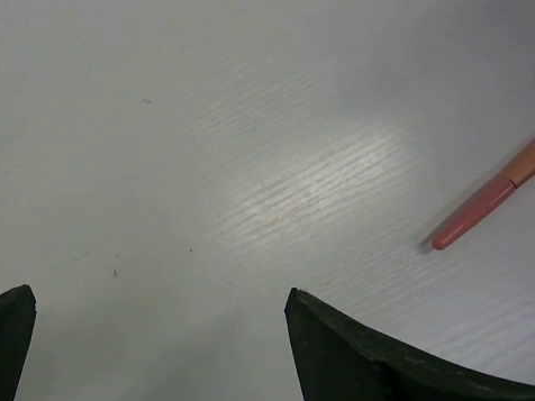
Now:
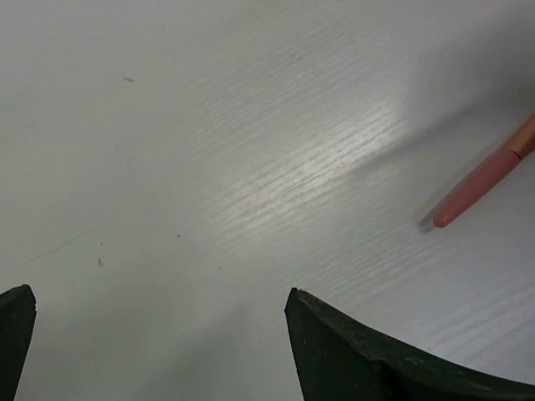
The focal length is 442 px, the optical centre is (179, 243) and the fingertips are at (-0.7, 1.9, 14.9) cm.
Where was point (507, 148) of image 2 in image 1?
[504, 177]
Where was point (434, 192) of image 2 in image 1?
[434, 216]
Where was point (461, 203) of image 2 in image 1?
[459, 227]
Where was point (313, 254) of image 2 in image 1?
[317, 271]
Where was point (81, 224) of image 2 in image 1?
[95, 235]
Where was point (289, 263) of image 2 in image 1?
[295, 279]
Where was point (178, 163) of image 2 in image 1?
[191, 181]
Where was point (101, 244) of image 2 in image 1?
[117, 256]
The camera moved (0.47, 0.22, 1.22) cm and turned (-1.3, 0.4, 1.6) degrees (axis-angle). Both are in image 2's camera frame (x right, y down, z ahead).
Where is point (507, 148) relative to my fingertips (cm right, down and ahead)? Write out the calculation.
Match in image 1: (504, 177)
Lens distortion: small
With the camera's turn undone = (504, 177) rotated by (1.3, -0.4, -1.6) degrees = (498, 158)
Shift in y = 158 − 148 = 10 px
Pixels from centre = 158 − 243 = -85 px
Depth = (focal length × move down − pixels from centre × move ahead) / shift = (442 × 0.22 − (-85) × 1.22) / 10 = (97.24 − (-103.7)) / 10 = 200.94 / 10 = 20.1 cm
Right of the camera ≈ 15.1 cm
Down from the camera ≈ -4.4 cm
From the fingertips = (right, down, depth) − fingertips = (15.1, -4.4, 20.1) − (-0.7, 1.9, 14.9) = (15.8, -6.3, 5.2) cm
Between the fingers? no
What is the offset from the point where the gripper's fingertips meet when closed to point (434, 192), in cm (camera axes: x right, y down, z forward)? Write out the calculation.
Match in image 1: (434, 216)
Lens distortion: small
With the camera's turn undone = (434, 216) rotated by (1.3, -0.4, -1.6) degrees = (429, 199)
Shift in y = 199 − 192 = 7 px, too small to triangulate
Depth ≈ 21.4 cm
Right of the camera ≈ 12.5 cm
Down from the camera ≈ -2.5 cm
From the fingertips = (right, down, depth) − fingertips = (12.5, -2.5, 21.4) − (-0.7, 1.9, 14.9) = (13.2, -4.4, 6.5) cm
Between the fingers? no
